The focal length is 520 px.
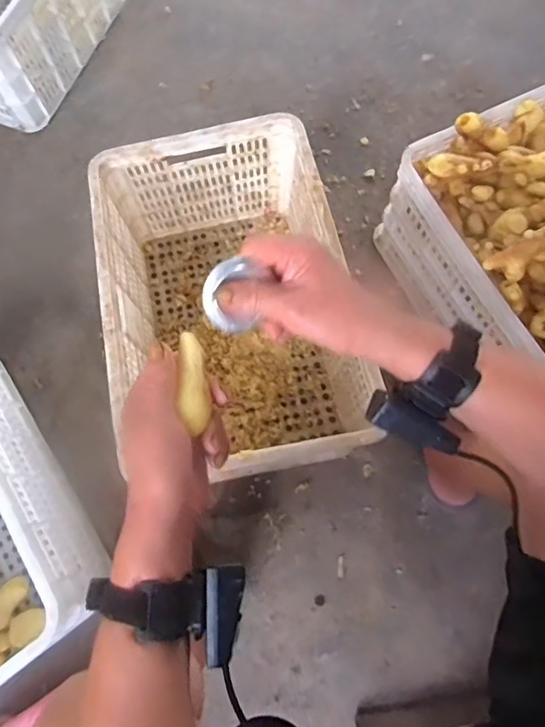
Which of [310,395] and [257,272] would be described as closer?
[257,272]

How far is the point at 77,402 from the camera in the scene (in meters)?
0.983

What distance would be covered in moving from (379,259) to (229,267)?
0.678m

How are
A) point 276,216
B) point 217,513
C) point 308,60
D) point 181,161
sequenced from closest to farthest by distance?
point 181,161 → point 217,513 → point 276,216 → point 308,60

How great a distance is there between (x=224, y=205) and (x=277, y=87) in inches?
14.05

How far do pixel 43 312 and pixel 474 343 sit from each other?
2.794 feet

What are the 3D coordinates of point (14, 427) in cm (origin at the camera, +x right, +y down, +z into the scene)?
(-43.8, 10.3, 87.3)

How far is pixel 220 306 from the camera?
16.90 inches

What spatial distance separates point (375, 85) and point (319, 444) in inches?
34.93

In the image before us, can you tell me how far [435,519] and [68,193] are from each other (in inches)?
36.88

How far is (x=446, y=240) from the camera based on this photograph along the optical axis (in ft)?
2.637

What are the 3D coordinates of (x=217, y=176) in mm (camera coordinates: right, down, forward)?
(-99, -341, 903)

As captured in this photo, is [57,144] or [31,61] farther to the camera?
[57,144]

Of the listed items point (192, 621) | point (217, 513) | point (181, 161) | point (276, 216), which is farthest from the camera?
point (276, 216)

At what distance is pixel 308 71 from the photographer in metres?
1.149

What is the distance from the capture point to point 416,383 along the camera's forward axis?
42.9 centimetres

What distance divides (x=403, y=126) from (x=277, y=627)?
0.974 meters

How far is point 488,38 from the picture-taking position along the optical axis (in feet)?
3.773

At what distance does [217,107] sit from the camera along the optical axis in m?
1.092

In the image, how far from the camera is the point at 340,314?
418mm

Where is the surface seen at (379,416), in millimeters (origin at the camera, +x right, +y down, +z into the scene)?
(83, 38, 444)

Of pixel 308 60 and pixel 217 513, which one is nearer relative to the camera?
pixel 217 513

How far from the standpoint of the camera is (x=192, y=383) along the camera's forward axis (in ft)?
1.428
